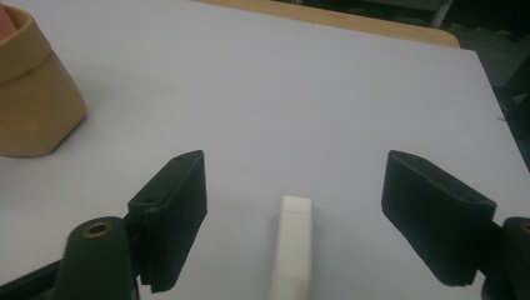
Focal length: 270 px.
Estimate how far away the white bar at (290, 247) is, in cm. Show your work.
Physical size ≈ 1.8 cm
Endpoints: (276, 247), (311, 249)
Apparent size = √((311 − 276)² + (249 − 247)²) = 35 px
Distance = focal length × physical size ÷ apparent size = 270 × 1.8 ÷ 35 = 13.9 cm
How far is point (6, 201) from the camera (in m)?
0.170
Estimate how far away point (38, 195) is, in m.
0.174
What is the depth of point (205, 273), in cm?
14.8
